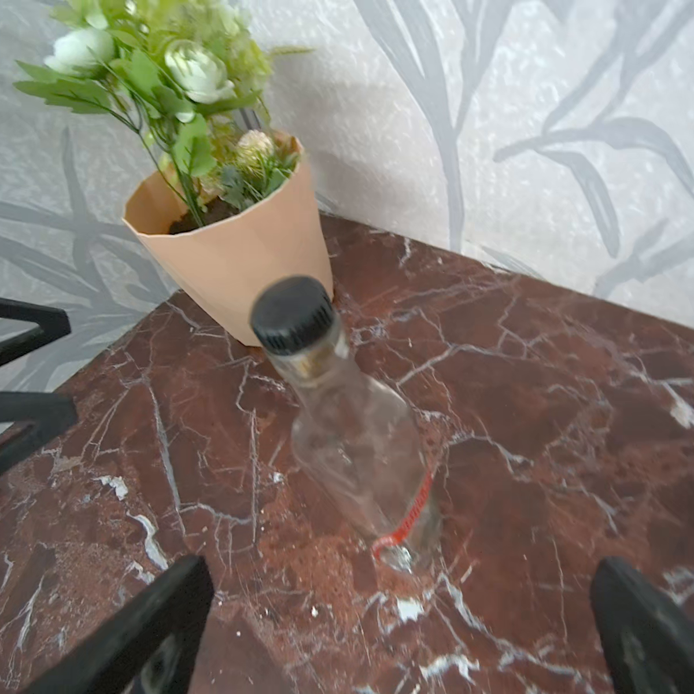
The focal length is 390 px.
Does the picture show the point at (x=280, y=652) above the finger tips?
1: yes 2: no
2: no
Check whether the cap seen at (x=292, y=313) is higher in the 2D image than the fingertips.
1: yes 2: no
1: yes
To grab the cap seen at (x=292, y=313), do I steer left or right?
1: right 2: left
2: left
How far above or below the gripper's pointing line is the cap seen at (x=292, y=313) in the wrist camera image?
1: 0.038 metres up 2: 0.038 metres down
1: 0.038 metres up
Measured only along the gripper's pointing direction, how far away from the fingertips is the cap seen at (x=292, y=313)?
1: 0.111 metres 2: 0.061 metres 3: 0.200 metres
2: 0.061 metres
